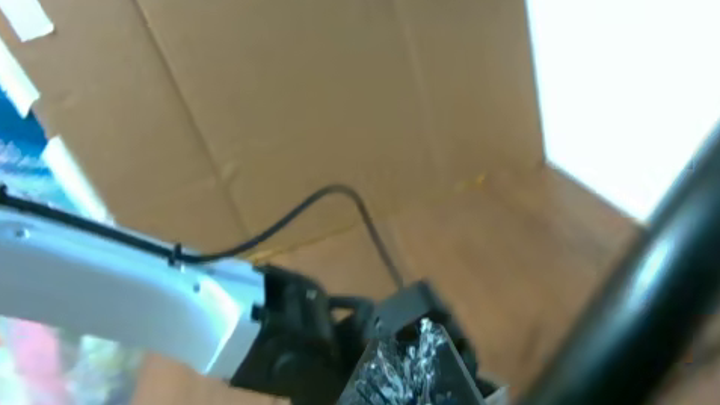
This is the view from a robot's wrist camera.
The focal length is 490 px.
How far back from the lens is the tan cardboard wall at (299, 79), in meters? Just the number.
0.820

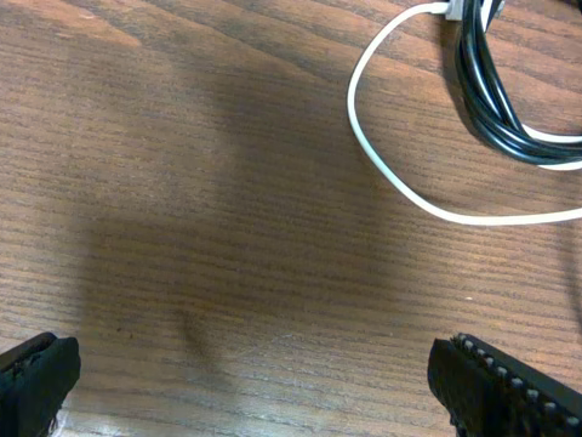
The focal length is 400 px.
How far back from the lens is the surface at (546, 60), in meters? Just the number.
0.196

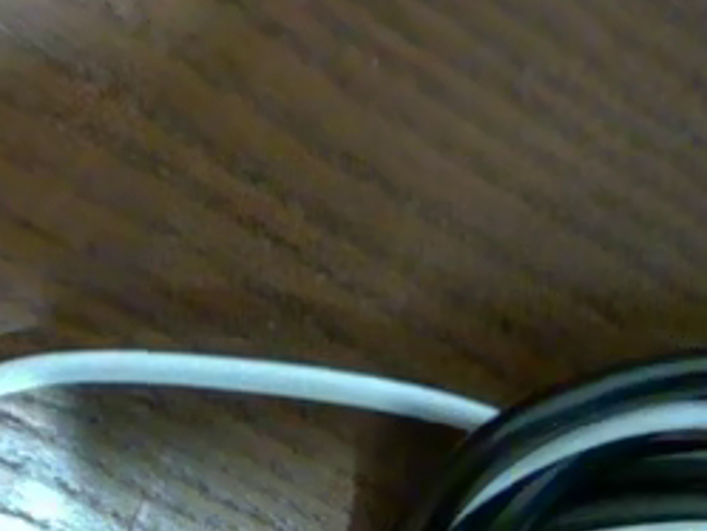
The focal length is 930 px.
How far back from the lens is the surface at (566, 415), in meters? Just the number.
0.096

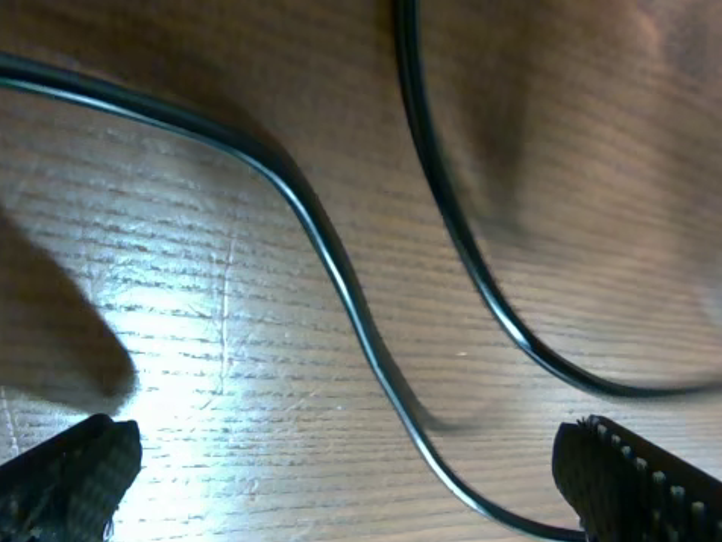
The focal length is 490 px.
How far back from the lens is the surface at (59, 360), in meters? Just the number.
0.090

